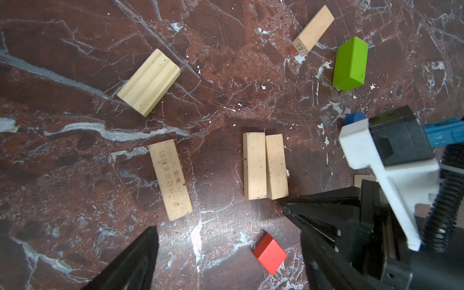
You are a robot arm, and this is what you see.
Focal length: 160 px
* **real distance the engraved plank @ (171, 179) to the numbered plank @ (314, 30):** 26.8 cm
* **breadth of the numbered plank @ (314, 30):** 2.7 cm
* **longest extent of the numbered plank @ (314, 30):** 7.9 cm
* **the grooved pale block measured length:** 6.1 cm
